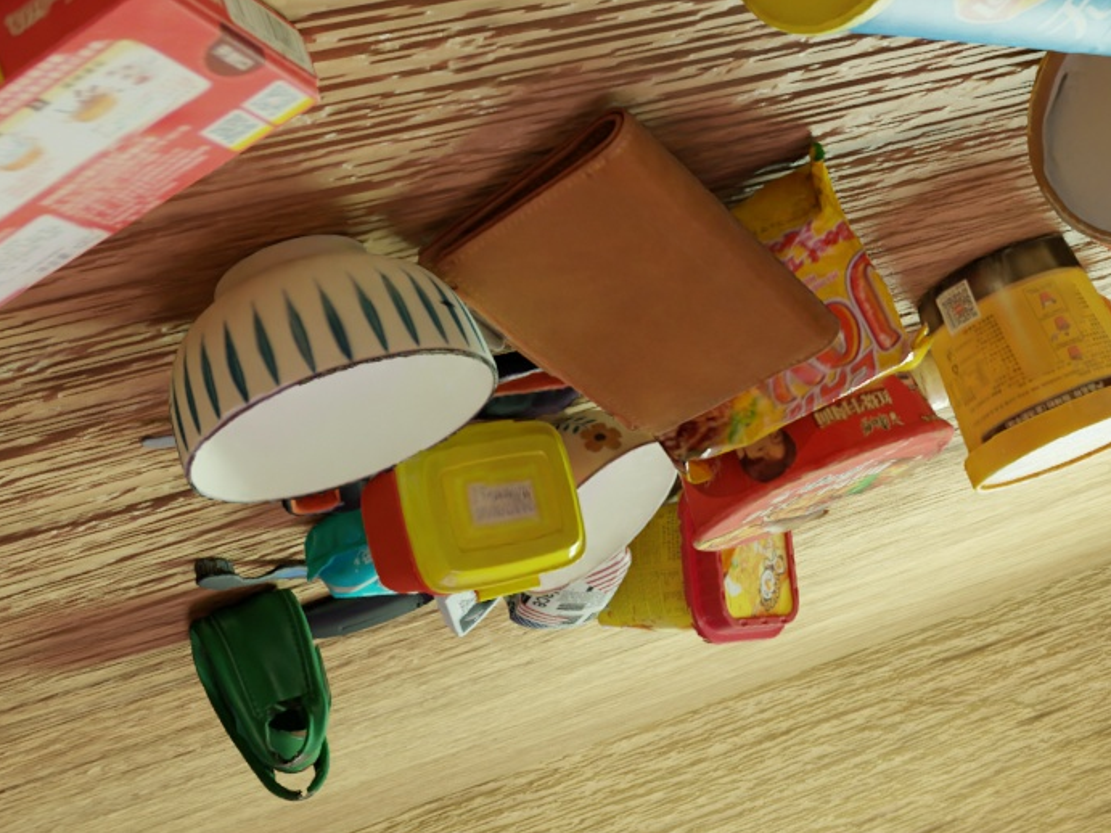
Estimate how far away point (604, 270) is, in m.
0.546
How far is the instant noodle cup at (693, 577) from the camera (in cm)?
107.9
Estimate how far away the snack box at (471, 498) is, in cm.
71.1
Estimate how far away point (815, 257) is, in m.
0.605
